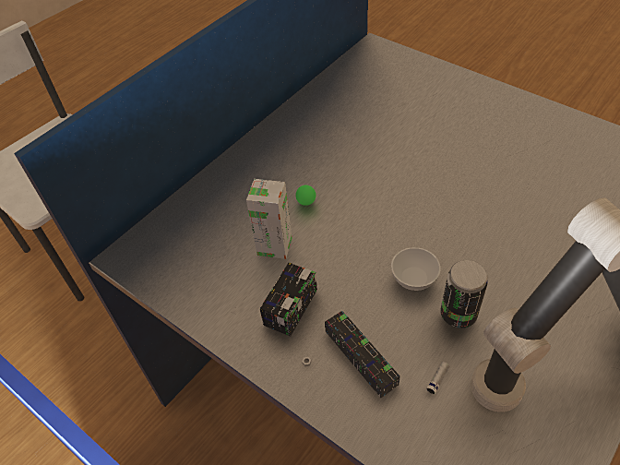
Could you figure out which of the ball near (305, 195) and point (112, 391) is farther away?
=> point (112, 391)
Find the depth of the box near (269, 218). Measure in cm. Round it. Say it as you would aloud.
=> one hundred twenty-seven centimetres
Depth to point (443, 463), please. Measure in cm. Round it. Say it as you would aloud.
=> one hundred six centimetres
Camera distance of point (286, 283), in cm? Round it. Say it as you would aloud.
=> one hundred twenty-four centimetres
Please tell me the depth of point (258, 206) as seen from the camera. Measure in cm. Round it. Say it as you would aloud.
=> one hundred twenty-four centimetres
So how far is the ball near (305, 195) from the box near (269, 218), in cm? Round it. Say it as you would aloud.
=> nineteen centimetres
